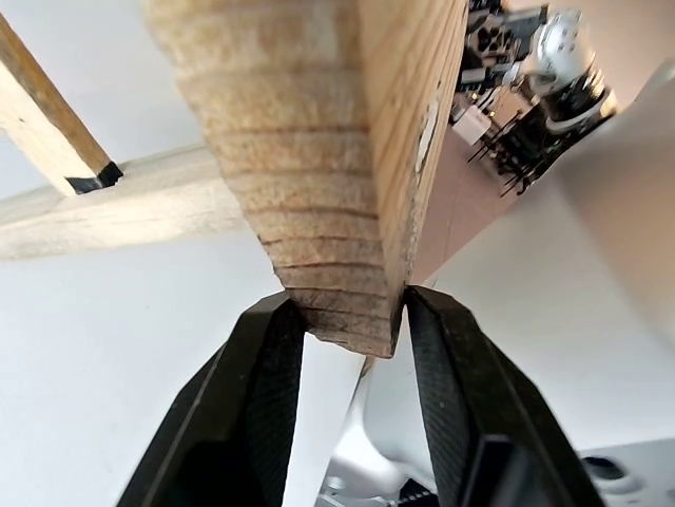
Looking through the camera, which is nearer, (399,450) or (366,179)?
(366,179)

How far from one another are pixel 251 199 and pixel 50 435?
206 millimetres

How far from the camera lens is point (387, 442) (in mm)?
225

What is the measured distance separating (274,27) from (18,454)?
0.765 ft

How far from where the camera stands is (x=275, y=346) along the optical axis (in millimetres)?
71

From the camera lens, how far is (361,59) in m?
0.04

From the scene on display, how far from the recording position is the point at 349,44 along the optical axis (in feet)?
0.14

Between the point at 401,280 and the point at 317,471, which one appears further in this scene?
the point at 317,471

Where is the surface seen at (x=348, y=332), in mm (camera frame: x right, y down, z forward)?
(0, 17, 91)

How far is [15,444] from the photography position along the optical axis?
160 millimetres

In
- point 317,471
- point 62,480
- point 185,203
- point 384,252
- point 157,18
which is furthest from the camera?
point 317,471

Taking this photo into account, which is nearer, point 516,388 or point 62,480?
point 516,388

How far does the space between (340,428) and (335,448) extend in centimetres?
1.5

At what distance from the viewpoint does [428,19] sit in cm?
6.2

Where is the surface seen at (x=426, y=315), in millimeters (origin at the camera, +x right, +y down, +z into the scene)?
(20, 10, 78)

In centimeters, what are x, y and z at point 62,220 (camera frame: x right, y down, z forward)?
(-10.4, -1.9, 11.7)

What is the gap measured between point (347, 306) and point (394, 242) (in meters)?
0.02

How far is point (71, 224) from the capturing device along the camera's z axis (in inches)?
4.62

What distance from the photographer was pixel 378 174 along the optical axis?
0.180ft

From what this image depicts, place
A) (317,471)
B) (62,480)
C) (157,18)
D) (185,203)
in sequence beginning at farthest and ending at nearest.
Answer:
1. (317,471)
2. (62,480)
3. (185,203)
4. (157,18)

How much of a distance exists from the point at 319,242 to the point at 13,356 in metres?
0.22

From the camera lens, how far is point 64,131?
10.0cm

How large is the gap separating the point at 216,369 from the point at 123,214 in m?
0.08
